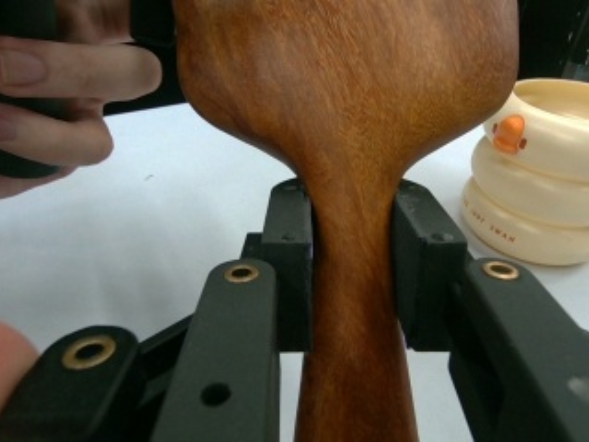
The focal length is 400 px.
Operator: Estimate the distance from the camera to pixel column 310, row 93. (Unit: m) Roughly is fine.
Robot: 0.09
Operator: What's the camera's distance to pixel column 387, row 94 in m? Roughly is fine.
Robot: 0.09
Operator: From the camera, how far is pixel column 100, row 164 in m? Roughly is fine.
Robot: 0.37
